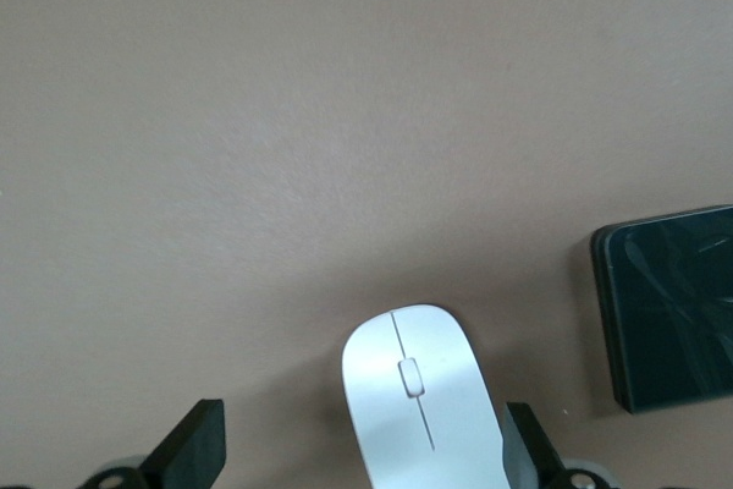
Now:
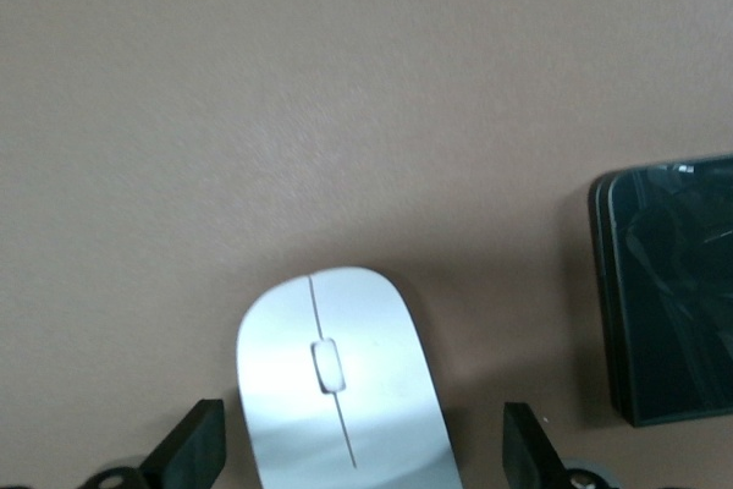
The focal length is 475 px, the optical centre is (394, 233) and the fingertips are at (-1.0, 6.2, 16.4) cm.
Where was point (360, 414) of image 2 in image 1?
[435, 411]
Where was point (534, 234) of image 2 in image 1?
[548, 271]
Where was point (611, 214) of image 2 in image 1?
[608, 259]
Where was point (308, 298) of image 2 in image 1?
[393, 329]
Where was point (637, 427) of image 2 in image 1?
[634, 414]
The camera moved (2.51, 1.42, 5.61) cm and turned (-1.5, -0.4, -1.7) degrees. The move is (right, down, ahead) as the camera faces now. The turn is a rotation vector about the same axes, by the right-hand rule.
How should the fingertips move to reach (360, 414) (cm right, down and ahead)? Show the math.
Match in image 1: (435, 411)
Lens distortion: small
Corrected for the turn = (435, 411) rotated by (1.5, 0.4, 1.7) degrees = (433, 398)
Shift in x = 433 - 360 = 73 px
Pixels from centre = 433 - 394 = 39 px
Depth = (focal length * move right - pixels from centre * move ahead) / shift = (475 * 2.51 - 39 * 5.61) / 73 = (1192.25 - 218.79) / 73 = 973.46 / 73 = 13.3 cm
Right of the camera = (x - centre x) * depth / focal length = (360 - 394) * 13.3 / 475 = -1.0 cm
Down from the camera = (y - centre y) * depth / focal length = (414 - 233) * 13.3 / 475 = 5.1 cm
From the fingertips = (right, down, depth) - fingertips = (-1.0, 5.1, 13.3) - (-1.0, 6.2, 16.4) = (0.0, -1.1, -3.1) cm
Between the fingers? maybe
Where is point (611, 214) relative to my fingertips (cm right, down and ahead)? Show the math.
Match in image 1: (608, 259)
Lens distortion: small
Corrected for the turn = (608, 259) rotated by (1.5, 0.4, 1.7) degrees = (611, 253)
Shift in y = 253 - 214 = 39 px
Pixels from centre = 253 - 233 = 20 px
Depth = (focal length * move down - pixels from centre * move ahead) / shift = (475 * 1.42 - 20 * 5.61) / 39 = (674.5 - 112.2) / 39 = 562.3 / 39 = 14.4 cm
Right of the camera = (x - centre x) * depth / focal length = (611 - 394) * 14.4 / 475 = 6.6 cm
Down from the camera = (y - centre y) * depth / focal length = (214 - 233) * 14.4 / 475 = -0.6 cm
From the fingertips = (right, down, depth) - fingertips = (6.6, -0.6, 14.4) - (-1.0, 6.2, 16.4) = (7.6, -6.8, -2.0) cm
Between the fingers? no
